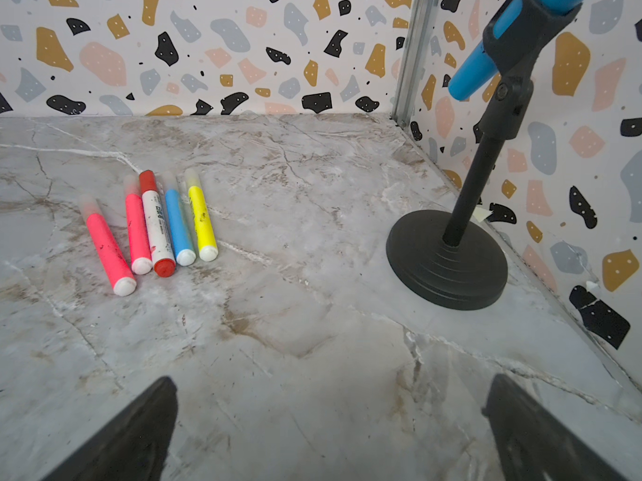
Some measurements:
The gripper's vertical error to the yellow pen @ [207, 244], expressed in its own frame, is 0.061 m down.
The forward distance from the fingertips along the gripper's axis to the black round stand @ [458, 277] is 0.162 m.
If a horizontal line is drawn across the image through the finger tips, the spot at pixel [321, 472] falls below it.
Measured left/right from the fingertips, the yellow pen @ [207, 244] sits 0.114 m left.
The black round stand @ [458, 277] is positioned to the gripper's right.
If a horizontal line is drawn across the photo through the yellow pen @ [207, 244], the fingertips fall below it.
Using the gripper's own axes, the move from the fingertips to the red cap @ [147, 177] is 0.205 m left, 0.034 m down and 0.259 m forward.
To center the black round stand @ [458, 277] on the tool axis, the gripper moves 0.106 m right and 0.083 m down.
